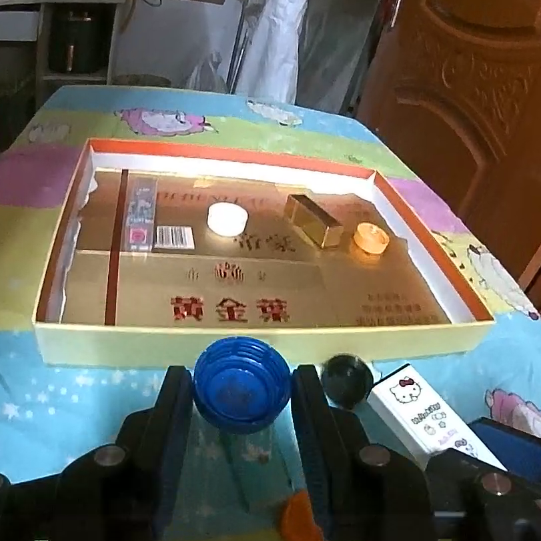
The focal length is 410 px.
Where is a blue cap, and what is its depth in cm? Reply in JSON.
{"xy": [242, 381], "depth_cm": 12.3}
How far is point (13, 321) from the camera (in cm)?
21.0
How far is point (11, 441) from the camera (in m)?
0.157
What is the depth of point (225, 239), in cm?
30.6
